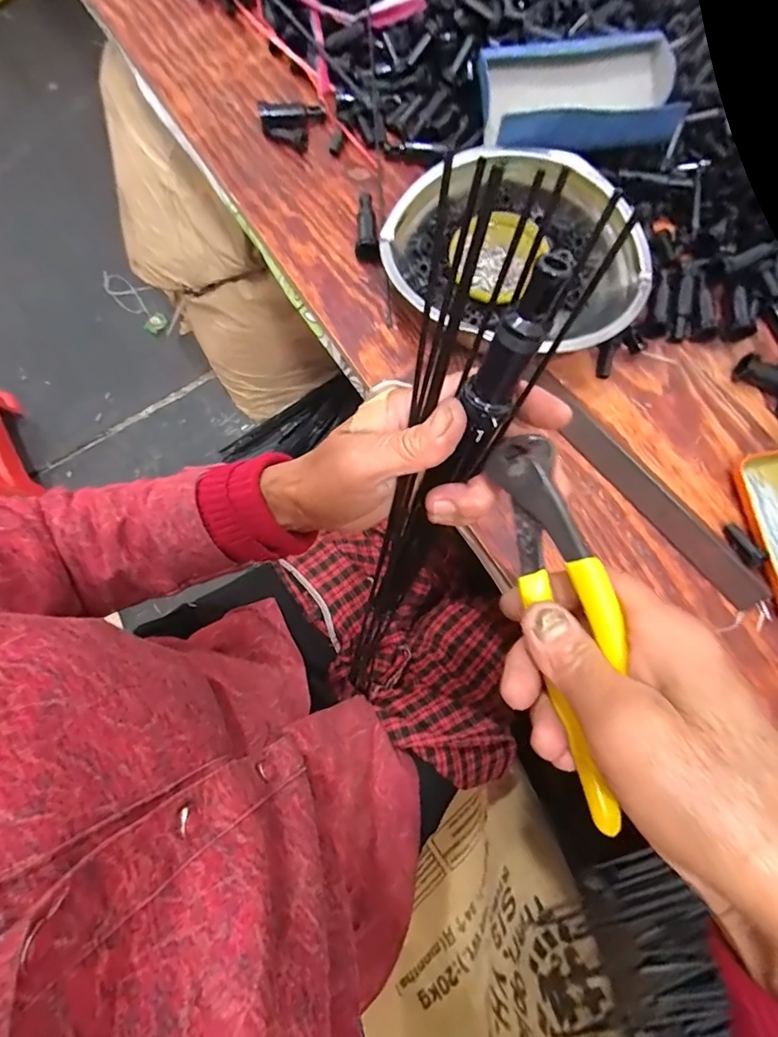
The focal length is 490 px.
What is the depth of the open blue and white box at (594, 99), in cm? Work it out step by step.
Opposite edges: (483, 128), (687, 107)
Actual size ≈ 18.1 cm
Size in pixels = sqrt((687 - 483)^2 + (128 - 107)^2) = 205 px
Distance = focal length * actual size / size in pixels = 490 * 18.1 / 205 = 43.3 cm
